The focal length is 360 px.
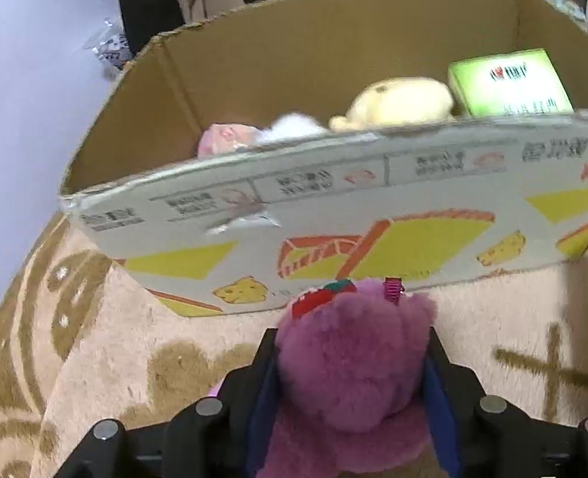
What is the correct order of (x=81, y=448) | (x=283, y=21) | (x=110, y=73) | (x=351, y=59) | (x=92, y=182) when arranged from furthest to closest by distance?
(x=110, y=73)
(x=351, y=59)
(x=283, y=21)
(x=92, y=182)
(x=81, y=448)

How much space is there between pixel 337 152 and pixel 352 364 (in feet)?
0.191

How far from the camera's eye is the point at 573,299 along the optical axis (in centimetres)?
15.1

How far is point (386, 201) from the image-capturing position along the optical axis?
4.66 inches

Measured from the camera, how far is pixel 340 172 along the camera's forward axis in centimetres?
10.5

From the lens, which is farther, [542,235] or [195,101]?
[195,101]

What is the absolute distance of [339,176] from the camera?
0.107 metres

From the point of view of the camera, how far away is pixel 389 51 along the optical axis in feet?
0.678

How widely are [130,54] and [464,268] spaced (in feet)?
3.694

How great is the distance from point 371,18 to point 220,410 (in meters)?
0.218

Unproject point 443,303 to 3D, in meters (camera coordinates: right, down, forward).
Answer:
(0.077, 0.034, 0.172)

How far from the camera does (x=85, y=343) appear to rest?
0.679 feet

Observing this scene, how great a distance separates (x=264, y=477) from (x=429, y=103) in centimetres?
16.5

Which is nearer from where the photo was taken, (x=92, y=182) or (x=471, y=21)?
(x=92, y=182)

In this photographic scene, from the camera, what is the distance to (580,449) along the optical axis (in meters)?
0.051

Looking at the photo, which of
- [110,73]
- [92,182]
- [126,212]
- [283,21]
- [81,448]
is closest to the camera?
[81,448]

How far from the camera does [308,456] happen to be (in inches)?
3.70

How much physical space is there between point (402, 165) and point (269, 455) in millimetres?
97

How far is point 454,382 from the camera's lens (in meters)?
0.083

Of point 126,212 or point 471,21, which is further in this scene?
point 471,21

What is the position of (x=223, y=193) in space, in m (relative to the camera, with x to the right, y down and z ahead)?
(-0.022, -0.014, 0.112)

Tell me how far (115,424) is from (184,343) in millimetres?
124

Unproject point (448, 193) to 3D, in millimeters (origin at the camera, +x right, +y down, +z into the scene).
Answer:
(52, -16, 114)
